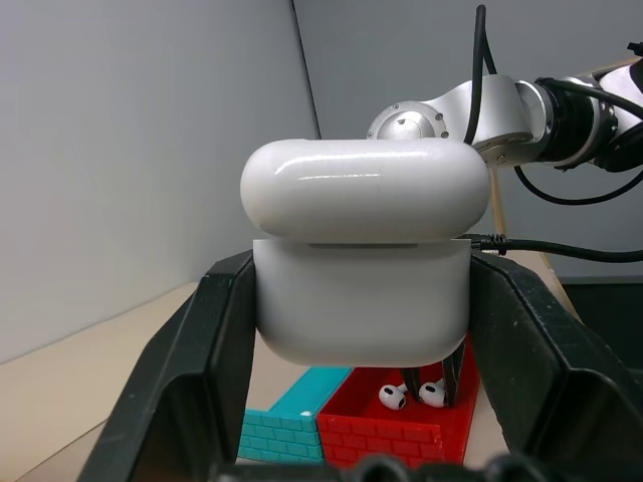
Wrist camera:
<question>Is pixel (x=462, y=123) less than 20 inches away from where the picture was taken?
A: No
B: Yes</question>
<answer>B</answer>
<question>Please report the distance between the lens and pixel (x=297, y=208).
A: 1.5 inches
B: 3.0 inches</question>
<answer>B</answer>
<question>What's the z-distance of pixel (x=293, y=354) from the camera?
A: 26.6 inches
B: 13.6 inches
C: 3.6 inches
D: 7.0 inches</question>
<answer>C</answer>
